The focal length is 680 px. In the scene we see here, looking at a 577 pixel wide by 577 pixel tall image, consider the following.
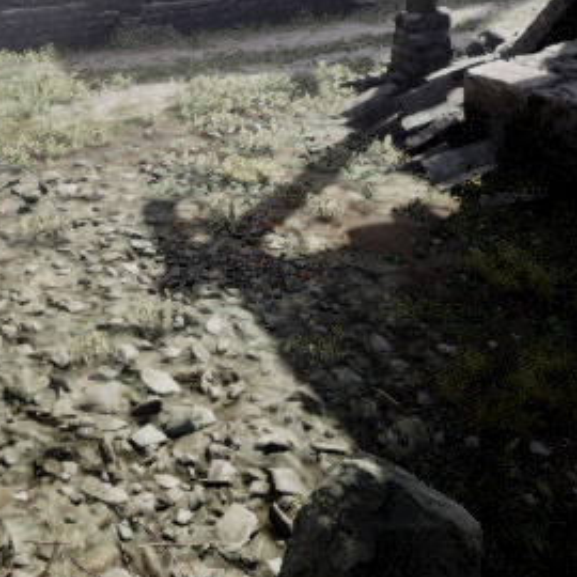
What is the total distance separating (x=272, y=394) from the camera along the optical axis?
4712 millimetres

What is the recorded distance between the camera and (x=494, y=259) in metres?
6.25

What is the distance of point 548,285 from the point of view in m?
5.94

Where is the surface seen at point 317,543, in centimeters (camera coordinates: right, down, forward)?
(8, 100, 303)

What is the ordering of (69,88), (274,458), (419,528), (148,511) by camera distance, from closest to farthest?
(419,528), (148,511), (274,458), (69,88)

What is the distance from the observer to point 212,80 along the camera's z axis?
10252 mm

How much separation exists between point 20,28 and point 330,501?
12030 mm

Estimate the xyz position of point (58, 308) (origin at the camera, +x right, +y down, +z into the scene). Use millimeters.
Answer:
(-1807, 166, 5234)

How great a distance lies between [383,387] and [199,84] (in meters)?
6.71

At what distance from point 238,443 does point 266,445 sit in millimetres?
166

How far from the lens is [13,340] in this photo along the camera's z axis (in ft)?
15.9

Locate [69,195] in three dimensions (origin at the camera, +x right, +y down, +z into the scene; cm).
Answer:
(-231, -97, 691)

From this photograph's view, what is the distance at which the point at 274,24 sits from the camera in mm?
14341

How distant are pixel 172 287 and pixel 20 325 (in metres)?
1.25

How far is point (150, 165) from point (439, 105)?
3576 mm

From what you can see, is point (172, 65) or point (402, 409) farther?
point (172, 65)

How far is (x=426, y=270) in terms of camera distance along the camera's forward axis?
6.16 m

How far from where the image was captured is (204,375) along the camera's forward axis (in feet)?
15.5

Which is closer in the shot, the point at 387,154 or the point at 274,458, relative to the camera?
the point at 274,458

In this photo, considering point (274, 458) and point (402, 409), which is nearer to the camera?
point (274, 458)

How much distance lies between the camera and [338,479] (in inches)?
121

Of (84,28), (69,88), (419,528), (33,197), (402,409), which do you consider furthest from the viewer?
(84,28)

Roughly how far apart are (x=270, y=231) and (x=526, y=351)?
2.42m
